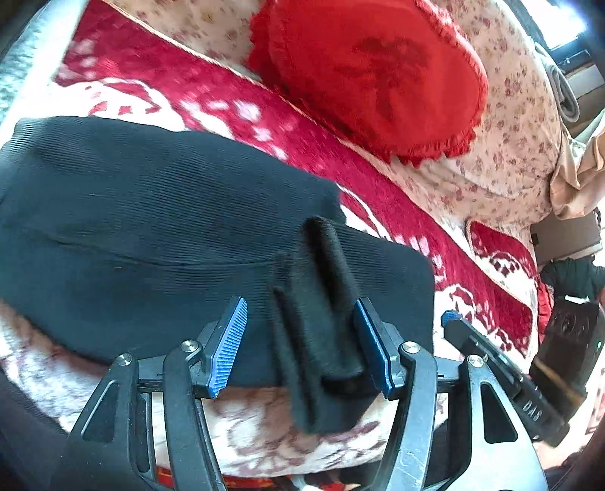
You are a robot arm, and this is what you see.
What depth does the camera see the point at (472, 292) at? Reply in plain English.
Along the camera's viewing axis, the point at (472, 292) is 327 mm out.
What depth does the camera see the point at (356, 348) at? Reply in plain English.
Along the camera's viewing axis, the point at (356, 348) is 111 mm out.
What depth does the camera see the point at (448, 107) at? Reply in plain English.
Along the camera's viewing axis, the point at (448, 107) is 254 mm out.
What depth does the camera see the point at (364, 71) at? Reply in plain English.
Along the camera's viewing axis, the point at (364, 71) is 230 mm out.
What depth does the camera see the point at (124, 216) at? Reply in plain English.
Along the camera's viewing axis, the point at (124, 216) is 99 mm out.
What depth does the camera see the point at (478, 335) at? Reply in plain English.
Along the camera's viewing axis, the point at (478, 335) is 111 mm out.
